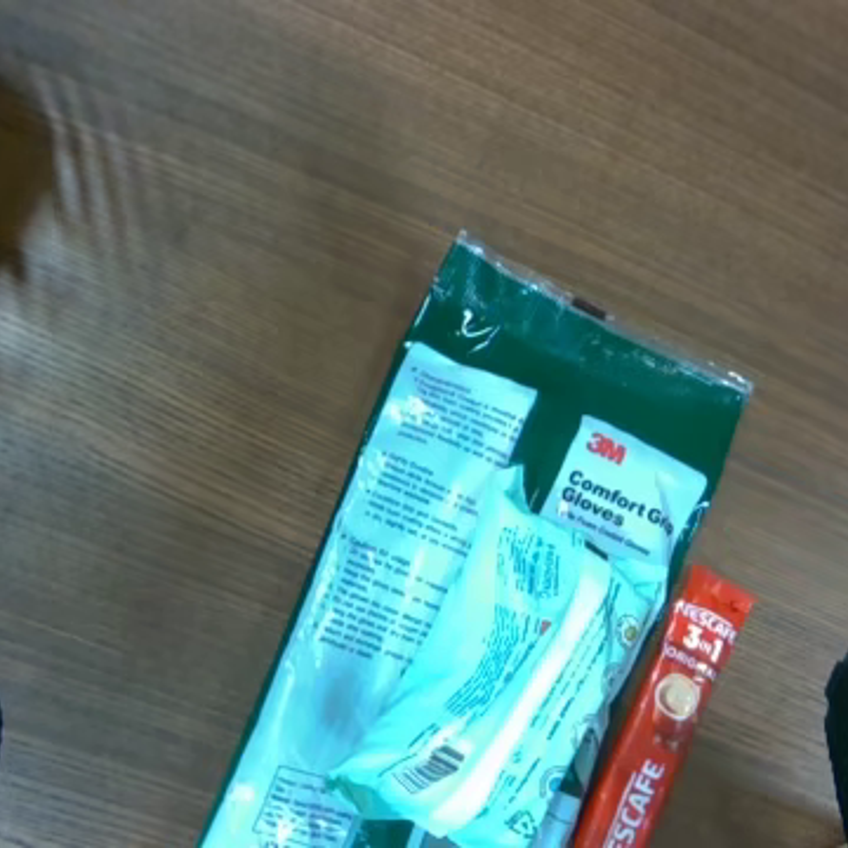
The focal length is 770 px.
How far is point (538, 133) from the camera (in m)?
0.33
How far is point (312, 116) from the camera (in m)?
0.31
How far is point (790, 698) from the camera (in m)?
0.32
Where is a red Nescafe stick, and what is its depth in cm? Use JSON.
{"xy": [707, 613], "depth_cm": 30.2}
